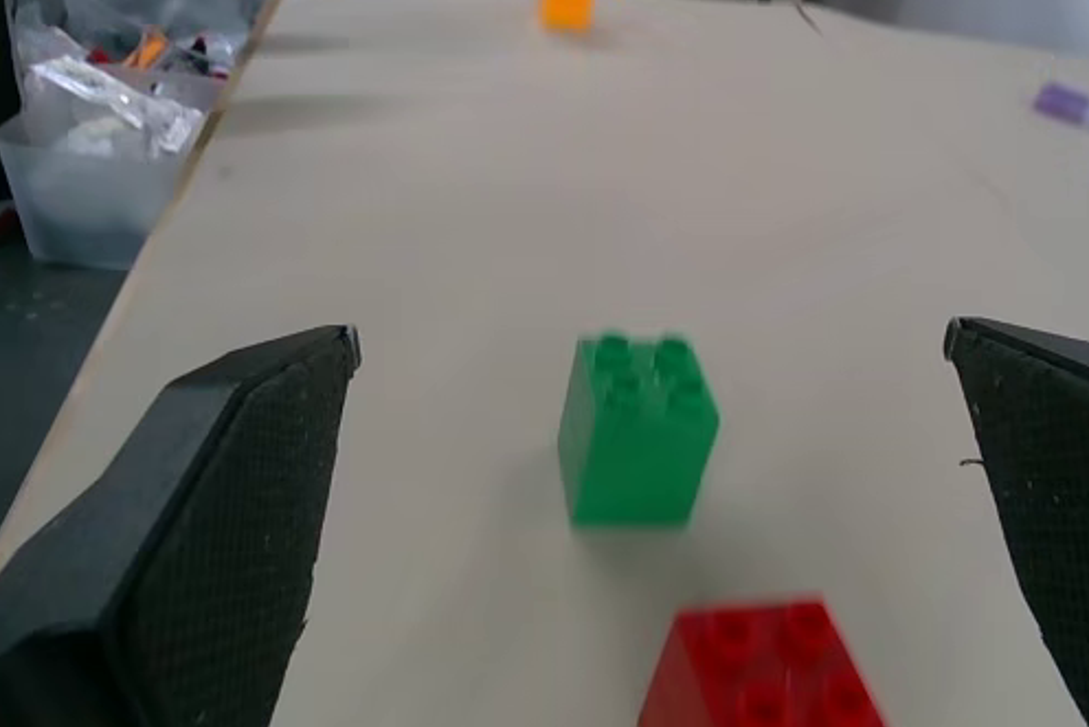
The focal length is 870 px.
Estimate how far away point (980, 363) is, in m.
0.096
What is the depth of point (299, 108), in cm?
39.9
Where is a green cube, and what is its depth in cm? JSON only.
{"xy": [637, 431], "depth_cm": 20.7}
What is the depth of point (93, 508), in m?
0.062
